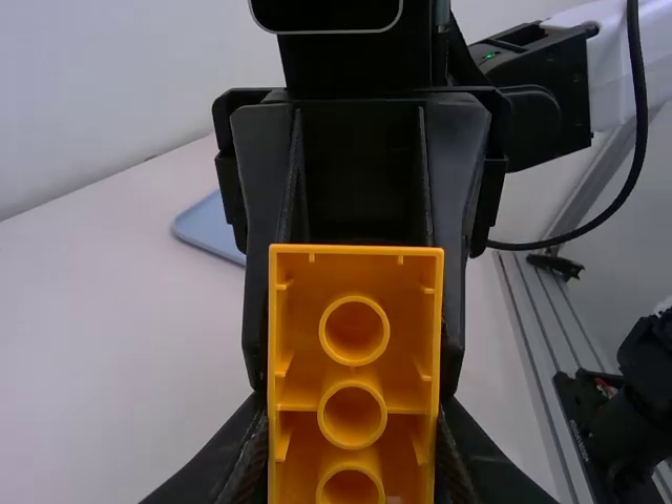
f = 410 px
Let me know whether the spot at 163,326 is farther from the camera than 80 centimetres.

No.

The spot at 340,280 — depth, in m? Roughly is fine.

Somewhere near 0.08 metres.

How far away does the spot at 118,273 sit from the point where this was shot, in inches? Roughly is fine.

I'd say 18 inches.

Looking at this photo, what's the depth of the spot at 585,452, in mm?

Depth: 429 millimetres.

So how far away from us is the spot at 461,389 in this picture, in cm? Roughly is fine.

The depth is 49 centimetres.

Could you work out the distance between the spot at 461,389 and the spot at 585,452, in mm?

It's about 139 millimetres.

